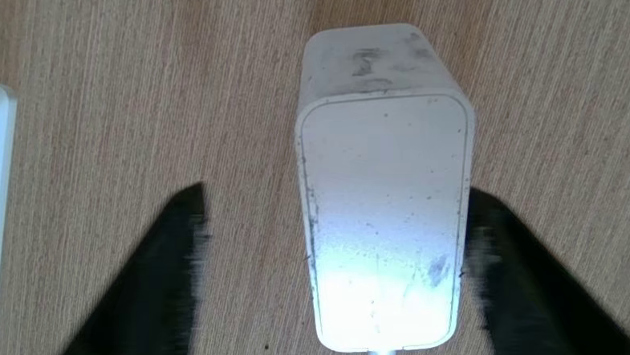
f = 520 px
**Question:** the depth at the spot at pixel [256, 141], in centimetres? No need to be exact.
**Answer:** I'd say 15 cm.

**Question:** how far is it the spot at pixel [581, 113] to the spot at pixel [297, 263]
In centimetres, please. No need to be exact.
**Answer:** Around 9 cm, point to point.

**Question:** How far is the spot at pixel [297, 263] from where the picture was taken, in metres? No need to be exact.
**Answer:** It's about 0.15 m away.

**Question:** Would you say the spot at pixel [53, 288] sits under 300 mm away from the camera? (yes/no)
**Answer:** Yes

